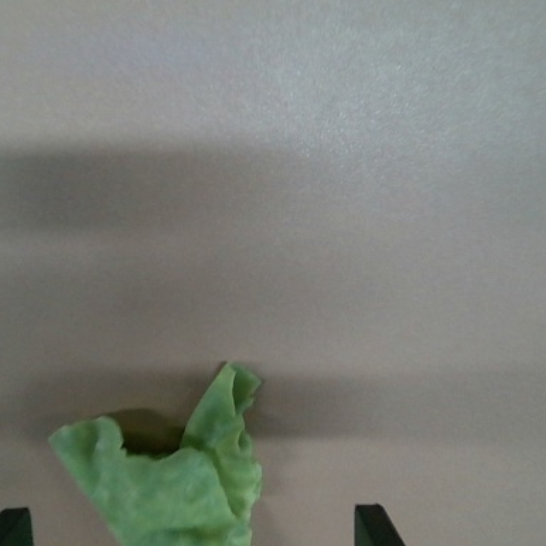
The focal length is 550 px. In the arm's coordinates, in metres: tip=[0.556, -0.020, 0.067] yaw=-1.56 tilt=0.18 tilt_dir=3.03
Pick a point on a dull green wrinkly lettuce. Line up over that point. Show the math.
Dull green wrinkly lettuce: pixel (176, 509)
Where the gripper would land: (206, 419)
Gap right in the picture: about -0.012 m
Gap up in the picture: about -0.038 m
Picture right, in the arm's axes = (cos(yaw), sin(yaw)) = (cos(-1.56), sin(-1.56)) = (0.011, -1.000)
Picture up, in the arm's axes = (-sin(yaw), cos(yaw)) = (1.000, 0.011)
Move = gap right * picture right + gap up * picture up = -0.012 * (0.011, -1.000) + (-0.038) * (1.000, 0.011) = (-0.038, 0.012) m
New position = tip + move = (0.556, -0.020) + (-0.038, 0.012) = (0.518, -0.008) m
Length of the move = sqrt((-0.038)^2 + 0.012^2) = 0.040 m
Lined up to begin with (within 0.02 m)? 0.040 >= 0.02, so no
